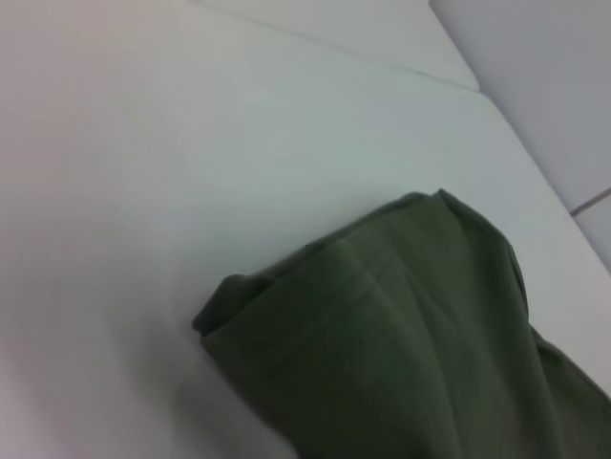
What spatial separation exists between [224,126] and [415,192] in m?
0.16

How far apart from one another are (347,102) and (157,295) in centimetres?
26.3

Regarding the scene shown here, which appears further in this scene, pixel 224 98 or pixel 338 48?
pixel 338 48

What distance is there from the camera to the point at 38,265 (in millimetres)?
199

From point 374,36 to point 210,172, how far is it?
33.9 centimetres

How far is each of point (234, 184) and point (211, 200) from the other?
0.02 meters

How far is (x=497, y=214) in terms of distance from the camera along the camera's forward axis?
1.724 ft

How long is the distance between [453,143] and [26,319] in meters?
0.45

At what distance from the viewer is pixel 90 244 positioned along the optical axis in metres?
0.22

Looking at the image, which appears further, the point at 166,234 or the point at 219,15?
the point at 219,15

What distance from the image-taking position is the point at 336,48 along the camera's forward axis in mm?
483

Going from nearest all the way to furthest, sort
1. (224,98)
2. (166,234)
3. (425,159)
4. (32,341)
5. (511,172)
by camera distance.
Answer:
(32,341), (166,234), (224,98), (425,159), (511,172)

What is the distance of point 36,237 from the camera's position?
20.5cm

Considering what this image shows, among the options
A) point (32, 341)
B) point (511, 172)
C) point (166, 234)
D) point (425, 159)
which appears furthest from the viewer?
point (511, 172)

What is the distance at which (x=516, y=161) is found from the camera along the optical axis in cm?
65.7

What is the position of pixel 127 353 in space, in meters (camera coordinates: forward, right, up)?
(0.204, -0.060, -0.042)

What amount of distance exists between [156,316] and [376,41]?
423 mm

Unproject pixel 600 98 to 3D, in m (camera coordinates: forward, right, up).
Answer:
(0.658, 0.338, 0.152)

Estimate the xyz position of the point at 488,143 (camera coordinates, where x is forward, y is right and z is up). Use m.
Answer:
(0.623, 0.202, 0.095)

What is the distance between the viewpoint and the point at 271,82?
1.240ft

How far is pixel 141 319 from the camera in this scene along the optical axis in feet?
0.70

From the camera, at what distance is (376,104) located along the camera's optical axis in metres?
0.48

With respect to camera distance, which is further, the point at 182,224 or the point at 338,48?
the point at 338,48
